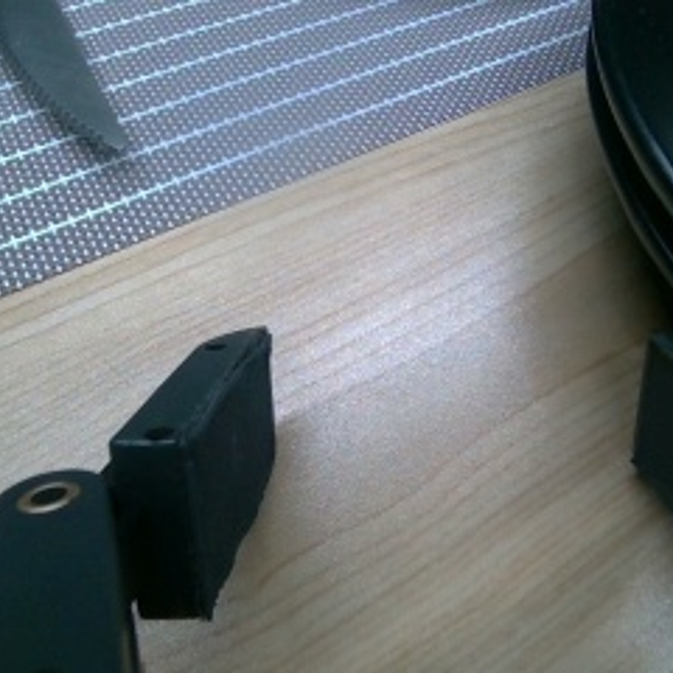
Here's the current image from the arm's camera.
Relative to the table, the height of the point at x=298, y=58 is 0.0 cm.
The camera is 10.2 cm above the table.
